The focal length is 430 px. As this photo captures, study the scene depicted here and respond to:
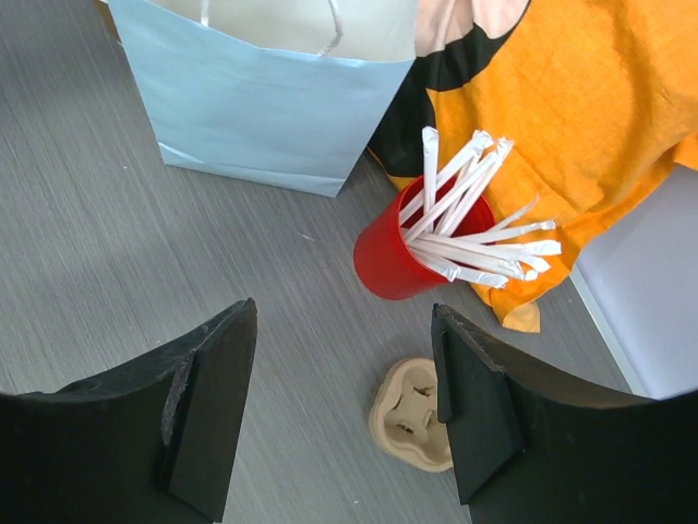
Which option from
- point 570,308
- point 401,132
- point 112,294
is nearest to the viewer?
point 112,294

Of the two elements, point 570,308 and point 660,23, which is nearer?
point 660,23

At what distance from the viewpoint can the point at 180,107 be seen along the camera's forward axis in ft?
1.185

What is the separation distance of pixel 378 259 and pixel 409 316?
0.119m

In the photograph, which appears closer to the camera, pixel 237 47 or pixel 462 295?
pixel 237 47

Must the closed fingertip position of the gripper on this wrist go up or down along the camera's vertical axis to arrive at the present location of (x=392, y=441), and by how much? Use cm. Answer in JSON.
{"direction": "down", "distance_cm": 16.5}

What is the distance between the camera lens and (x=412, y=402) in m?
0.490

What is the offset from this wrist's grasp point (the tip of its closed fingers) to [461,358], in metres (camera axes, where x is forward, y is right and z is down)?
(-0.041, 0.031, 0.007)

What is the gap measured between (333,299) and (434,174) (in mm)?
200

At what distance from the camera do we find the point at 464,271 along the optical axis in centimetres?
37.6

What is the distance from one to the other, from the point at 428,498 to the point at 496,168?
0.377m

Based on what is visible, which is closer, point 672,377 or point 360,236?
point 360,236

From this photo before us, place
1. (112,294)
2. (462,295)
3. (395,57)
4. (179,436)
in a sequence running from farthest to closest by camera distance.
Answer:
(462,295), (112,294), (395,57), (179,436)

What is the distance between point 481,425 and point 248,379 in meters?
0.074

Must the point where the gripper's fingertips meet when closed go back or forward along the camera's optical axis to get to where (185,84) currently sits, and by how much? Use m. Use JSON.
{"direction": "forward", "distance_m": 0.177}

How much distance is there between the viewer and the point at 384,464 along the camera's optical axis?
489 mm

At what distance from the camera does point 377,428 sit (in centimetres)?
43.4

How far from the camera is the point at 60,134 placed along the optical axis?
48.0 centimetres

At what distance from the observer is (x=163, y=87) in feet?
1.110

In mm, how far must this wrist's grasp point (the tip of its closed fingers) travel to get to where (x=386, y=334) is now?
385

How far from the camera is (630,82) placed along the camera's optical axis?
37.1 cm

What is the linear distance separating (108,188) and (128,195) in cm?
2.3

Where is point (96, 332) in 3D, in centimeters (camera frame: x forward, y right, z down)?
(44.5, -26.7, 7.5)

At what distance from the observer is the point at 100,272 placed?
459 mm

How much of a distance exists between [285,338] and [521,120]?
1.124 feet

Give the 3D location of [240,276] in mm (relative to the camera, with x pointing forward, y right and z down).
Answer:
(496, -128, 18)

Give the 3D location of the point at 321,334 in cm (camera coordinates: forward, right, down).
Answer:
(50.5, -3.5, 8.6)
